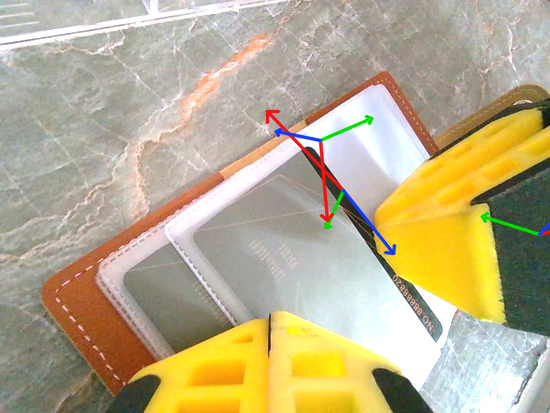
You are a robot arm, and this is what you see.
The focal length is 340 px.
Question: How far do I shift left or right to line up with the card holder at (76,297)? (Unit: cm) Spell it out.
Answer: five centimetres left

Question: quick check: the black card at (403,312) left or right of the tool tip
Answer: right

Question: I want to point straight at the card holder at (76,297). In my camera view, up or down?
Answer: up

